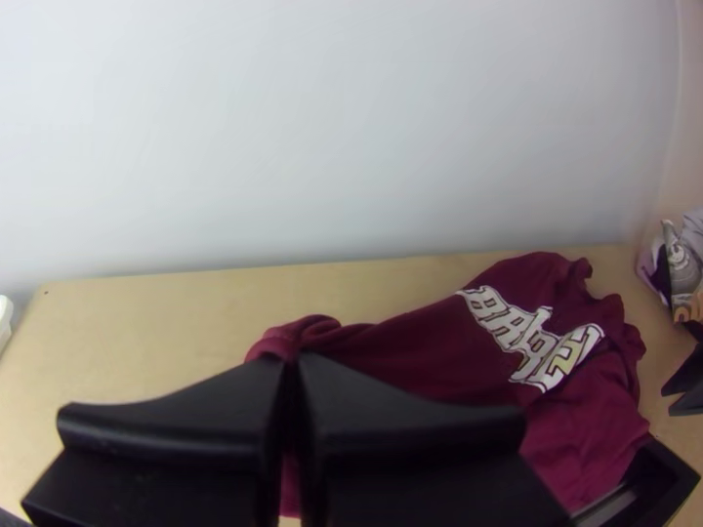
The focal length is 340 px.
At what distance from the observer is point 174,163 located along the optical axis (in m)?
0.422

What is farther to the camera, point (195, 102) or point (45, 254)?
point (45, 254)

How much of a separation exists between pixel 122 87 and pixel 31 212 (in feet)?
0.984

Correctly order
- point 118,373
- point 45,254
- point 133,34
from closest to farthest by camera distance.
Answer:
1. point 118,373
2. point 133,34
3. point 45,254

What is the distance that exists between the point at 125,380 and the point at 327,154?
0.389 m

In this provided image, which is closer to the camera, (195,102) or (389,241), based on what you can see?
(195,102)

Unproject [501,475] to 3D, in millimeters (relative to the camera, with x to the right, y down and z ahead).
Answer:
(23, 30, 38)

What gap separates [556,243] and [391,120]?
1.611ft

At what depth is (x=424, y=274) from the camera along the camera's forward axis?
1.423ft

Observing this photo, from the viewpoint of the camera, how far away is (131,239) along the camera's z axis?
47.0 centimetres

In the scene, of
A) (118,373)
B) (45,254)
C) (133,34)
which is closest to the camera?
(118,373)

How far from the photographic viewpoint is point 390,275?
1.395 ft

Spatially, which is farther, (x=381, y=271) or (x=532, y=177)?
(x=532, y=177)

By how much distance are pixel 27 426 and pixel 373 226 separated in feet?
1.797

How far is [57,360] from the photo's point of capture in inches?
9.73

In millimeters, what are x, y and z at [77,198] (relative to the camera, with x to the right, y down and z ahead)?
(-437, -111, 406)

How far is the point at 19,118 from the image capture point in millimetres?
297

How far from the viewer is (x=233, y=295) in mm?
371

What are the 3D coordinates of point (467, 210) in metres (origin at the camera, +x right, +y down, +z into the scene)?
(0.208, -0.093, 0.572)

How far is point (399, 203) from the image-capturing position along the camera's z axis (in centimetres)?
53.8

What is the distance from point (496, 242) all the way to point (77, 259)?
31.43 inches

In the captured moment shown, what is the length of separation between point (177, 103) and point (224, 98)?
0.067 meters

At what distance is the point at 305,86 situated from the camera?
0.406 m
